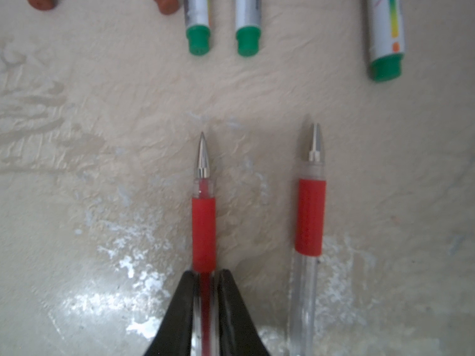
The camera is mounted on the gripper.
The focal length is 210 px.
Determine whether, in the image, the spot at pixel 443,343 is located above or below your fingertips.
below
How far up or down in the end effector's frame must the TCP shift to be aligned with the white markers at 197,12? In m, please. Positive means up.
0.101
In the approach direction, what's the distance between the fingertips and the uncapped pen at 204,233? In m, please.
0.006
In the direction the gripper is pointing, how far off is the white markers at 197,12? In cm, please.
4.1
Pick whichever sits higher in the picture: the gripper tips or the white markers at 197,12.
the white markers at 197,12
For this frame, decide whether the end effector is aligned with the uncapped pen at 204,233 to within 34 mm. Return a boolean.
true
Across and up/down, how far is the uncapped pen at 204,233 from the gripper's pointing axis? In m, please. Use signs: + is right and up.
-0.001, 0.024
